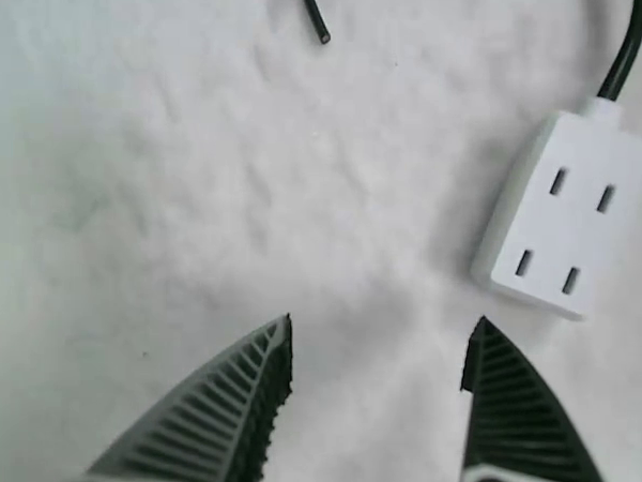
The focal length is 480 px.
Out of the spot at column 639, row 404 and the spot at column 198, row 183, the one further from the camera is the spot at column 198, row 183.
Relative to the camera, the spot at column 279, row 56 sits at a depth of 156 millimeters.
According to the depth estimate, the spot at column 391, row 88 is 149 millimeters from the camera.
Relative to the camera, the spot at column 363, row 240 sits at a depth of 151 millimeters.
